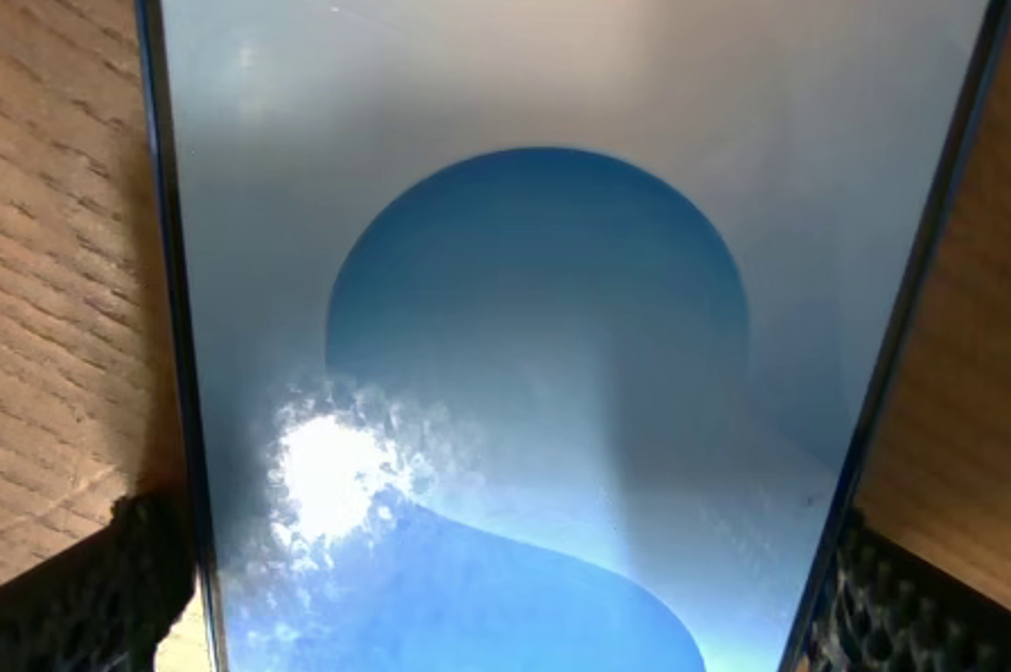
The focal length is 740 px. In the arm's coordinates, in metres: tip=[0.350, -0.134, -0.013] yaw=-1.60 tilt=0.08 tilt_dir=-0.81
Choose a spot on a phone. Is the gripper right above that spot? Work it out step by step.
Phone: pixel (560, 122)
Where the gripper would land: (481, 559)
Gap right in the picture ~ 0.007 m
Gap up in the picture ~ 0.056 m
Picture right, in the arm's axes = (cos(yaw), sin(yaw)) = (cos(-1.60), sin(-1.60)) = (-0.029, -1.000)
Picture up, in the arm's axes = (-sin(yaw), cos(yaw)) = (1.000, -0.029)
Move = gap right * picture right + gap up * picture up = 0.007 * (-0.029, -1.000) + 0.056 * (1.000, -0.029) = (0.056, -0.009) m
Target = tip + move = (0.350, -0.134) + (0.056, -0.009) = (0.406, -0.143) m
Distance to move = sqrt(0.056**2 + (-0.009)**2) = 0.057 m
Lined up (within 0.02 m)? 0.057 >= 0.02, so no
